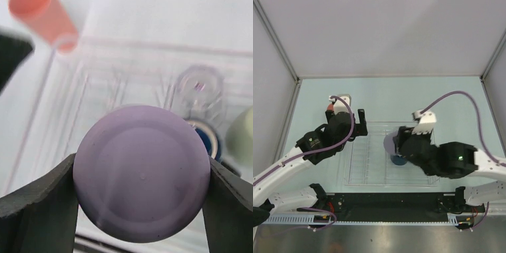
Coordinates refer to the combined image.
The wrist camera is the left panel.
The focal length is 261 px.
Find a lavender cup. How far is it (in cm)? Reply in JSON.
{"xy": [141, 187], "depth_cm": 11.2}
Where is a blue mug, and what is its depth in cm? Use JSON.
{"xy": [210, 140], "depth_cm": 33.3}
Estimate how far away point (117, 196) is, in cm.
11.2
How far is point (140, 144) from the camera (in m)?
0.113
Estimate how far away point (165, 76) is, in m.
0.488
